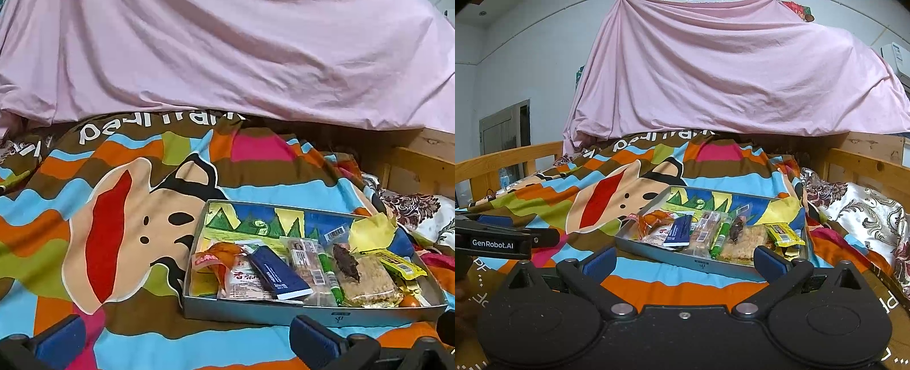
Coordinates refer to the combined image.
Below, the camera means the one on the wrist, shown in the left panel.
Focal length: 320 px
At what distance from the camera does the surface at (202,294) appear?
384 mm.
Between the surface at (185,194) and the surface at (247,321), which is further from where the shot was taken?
The surface at (185,194).
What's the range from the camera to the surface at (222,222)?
546 mm.
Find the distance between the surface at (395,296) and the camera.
356 mm.
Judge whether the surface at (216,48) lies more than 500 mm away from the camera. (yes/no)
Yes.
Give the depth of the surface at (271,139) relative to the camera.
731 mm.
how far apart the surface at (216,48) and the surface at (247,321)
667 mm.
